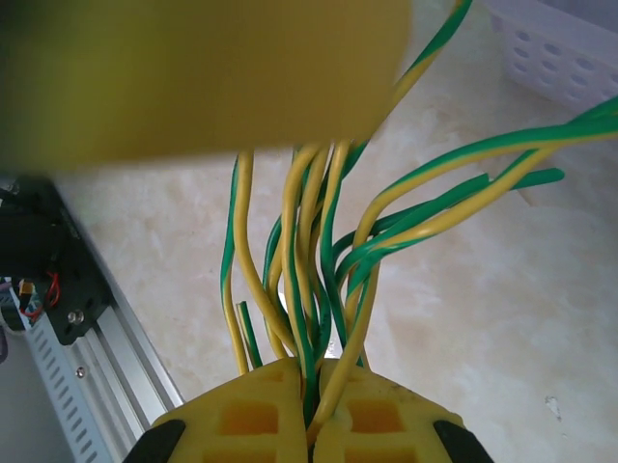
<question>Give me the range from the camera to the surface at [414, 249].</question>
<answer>0.23 meters</answer>
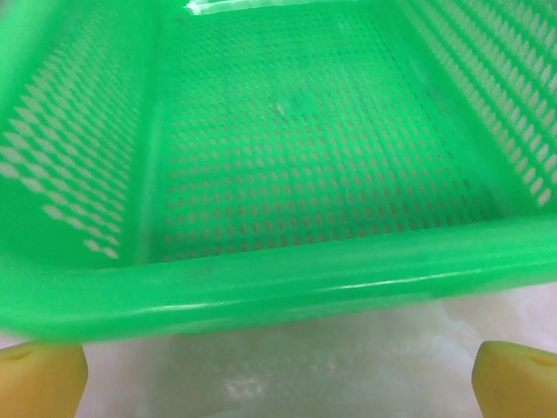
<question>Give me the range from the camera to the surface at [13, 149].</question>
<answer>0.15 meters</answer>
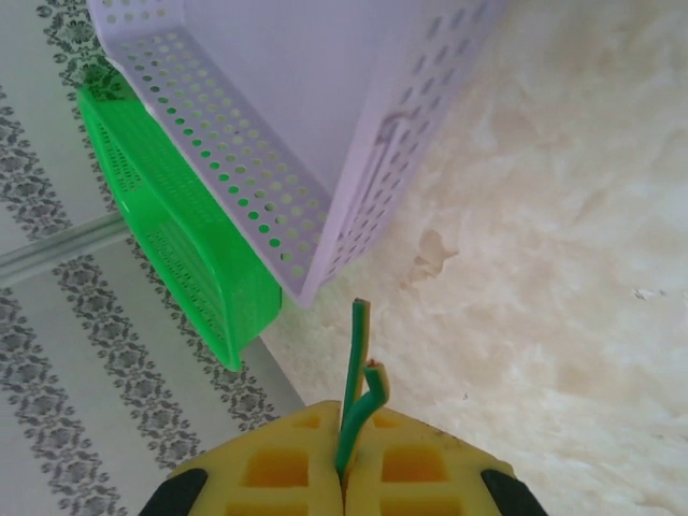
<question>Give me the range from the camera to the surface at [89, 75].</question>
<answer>0.55 meters</answer>
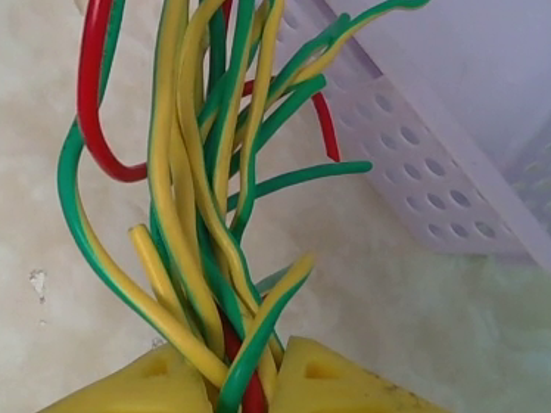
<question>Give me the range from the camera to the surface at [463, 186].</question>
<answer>0.20 meters</answer>
